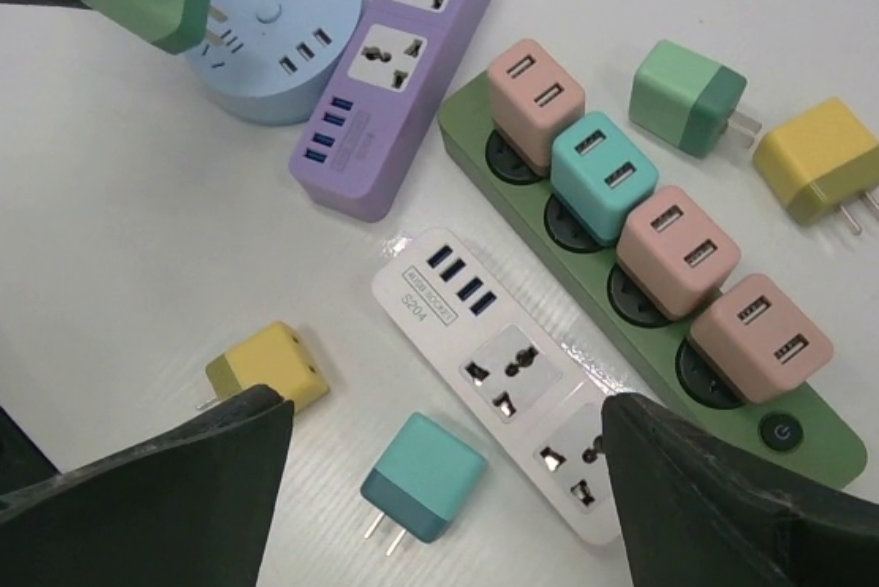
Compute the lateral displacement of the white power strip at (530, 394) from the center of the fingertips.
a) left 4 centimetres
b) right 4 centimetres
Answer: b) right 4 centimetres
Figure out the distance from the fingertips to the teal plug at (424, 475).
a) 54 centimetres
b) 110 centimetres
c) 13 centimetres
d) 27 centimetres
Answer: c) 13 centimetres
From the TCP, which is closer: the yellow plug at (822, 162) or the round blue socket hub at (285, 11)?
a) the round blue socket hub
b) the yellow plug
Answer: b) the yellow plug
How far in the gripper's pointing direction does the white power strip at (530, 394) lie beyond the fingertips?
a) 10 centimetres
b) 7 centimetres
Answer: b) 7 centimetres
